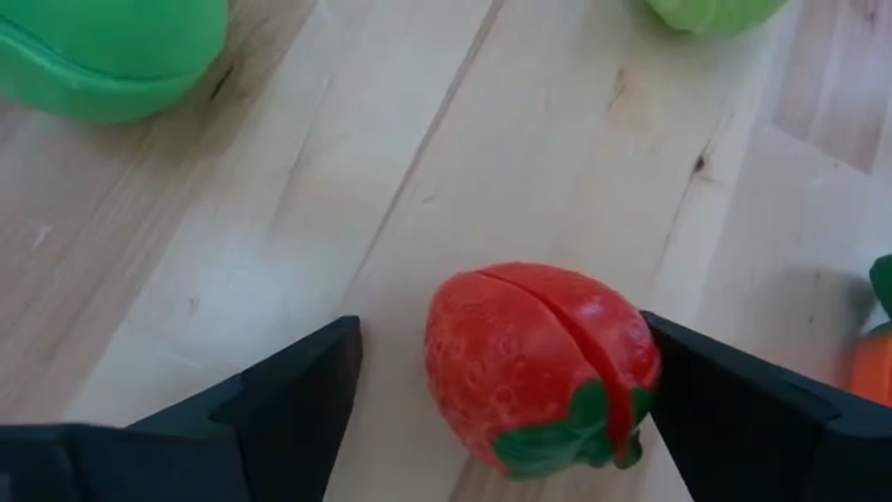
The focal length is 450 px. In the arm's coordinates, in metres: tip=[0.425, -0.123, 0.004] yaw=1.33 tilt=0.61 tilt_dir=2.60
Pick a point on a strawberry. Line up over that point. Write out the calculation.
Strawberry: pixel (541, 366)
Spot straight below the gripper: (492, 334)
Offset right in the picture ≈ 0.000 m
Offset up in the picture ≈ -0.007 m
Picture right, in the arm's axes = (cos(yaw), sin(yaw)) = (cos(1.33), sin(1.33)) = (0.238, 0.971)
Picture up, in the arm's axes = (-sin(yaw), cos(yaw)) = (-0.971, 0.238)
Move = offset right × picture right + offset up × picture up = 0.000 × (0.238, 0.971) + (-0.007) × (-0.971, 0.238) = (0.007, -0.002) m
Goal = tip + move = (0.425, -0.123) + (0.007, -0.002) = (0.432, -0.125) m
Distance to move = √(0.007² + (-0.002)²) = 0.007 m
Lined up before moving (within 0.02 m)? 0.007 < 0.02, so yes
